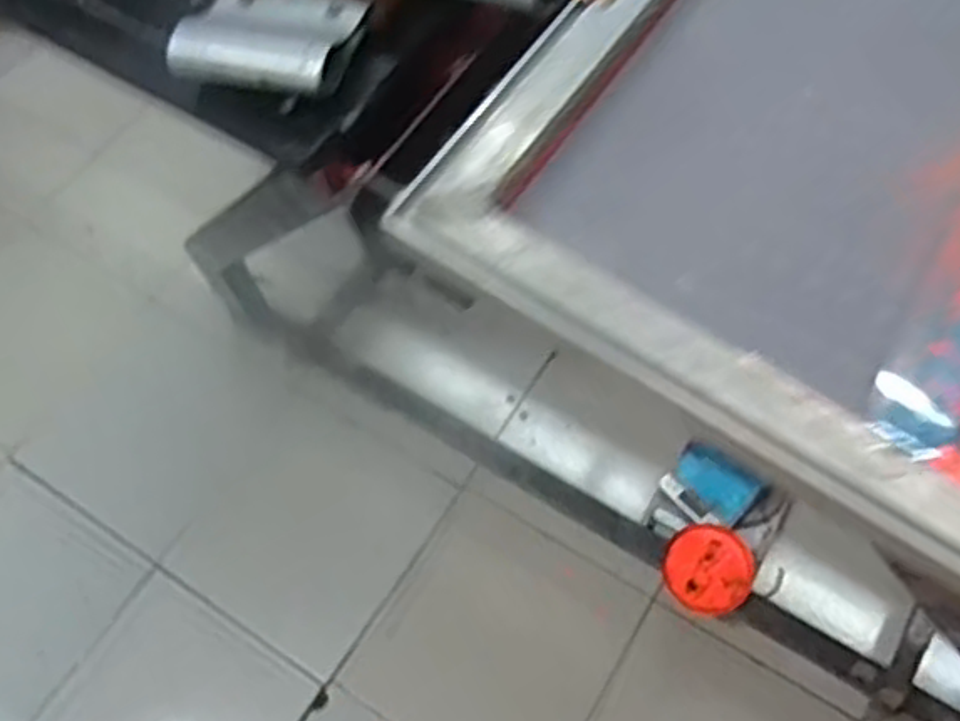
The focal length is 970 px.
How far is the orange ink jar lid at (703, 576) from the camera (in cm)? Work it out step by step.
Endpoints: (661, 570), (756, 570)
Real size: about 11.9 cm
Apparent size = 756 - 661 = 95 px
Distance = focal length * real size / apparent size = 970 * 11.9 / 95 = 121.5 cm
